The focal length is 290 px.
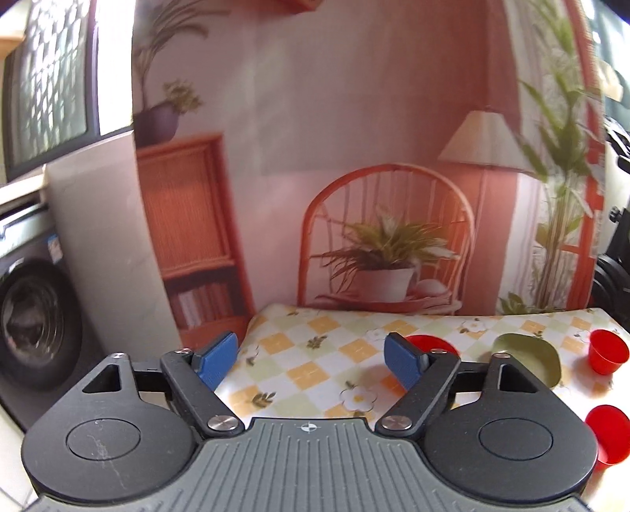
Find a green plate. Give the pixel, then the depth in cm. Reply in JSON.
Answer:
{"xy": [530, 357], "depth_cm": 42.4}

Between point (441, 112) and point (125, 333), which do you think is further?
point (125, 333)

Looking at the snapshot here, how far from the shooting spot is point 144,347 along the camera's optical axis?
1.14 metres

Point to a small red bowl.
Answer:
(608,357)

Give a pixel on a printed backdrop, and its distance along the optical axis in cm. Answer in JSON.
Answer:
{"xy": [354, 158], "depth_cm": 54.5}

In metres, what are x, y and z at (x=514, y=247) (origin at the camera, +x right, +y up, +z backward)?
(0.531, 0.047, -0.621)

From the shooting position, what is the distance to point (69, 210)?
0.87 m

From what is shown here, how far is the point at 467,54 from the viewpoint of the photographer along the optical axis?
1.404 feet

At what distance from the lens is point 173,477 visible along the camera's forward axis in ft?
0.13

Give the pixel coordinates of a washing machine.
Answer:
[28, 315]

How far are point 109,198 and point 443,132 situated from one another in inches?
41.53

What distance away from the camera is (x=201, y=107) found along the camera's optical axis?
0.49 m

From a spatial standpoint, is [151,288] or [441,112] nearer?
[441,112]

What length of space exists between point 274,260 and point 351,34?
0.52 metres

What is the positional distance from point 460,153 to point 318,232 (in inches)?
14.00

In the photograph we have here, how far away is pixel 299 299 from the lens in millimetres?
726

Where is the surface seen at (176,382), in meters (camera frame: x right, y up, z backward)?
(-0.039, -0.035, -0.077)

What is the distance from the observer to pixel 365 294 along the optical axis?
2.327 ft

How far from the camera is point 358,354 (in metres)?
0.52

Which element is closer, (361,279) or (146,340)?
(361,279)

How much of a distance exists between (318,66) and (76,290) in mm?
1291
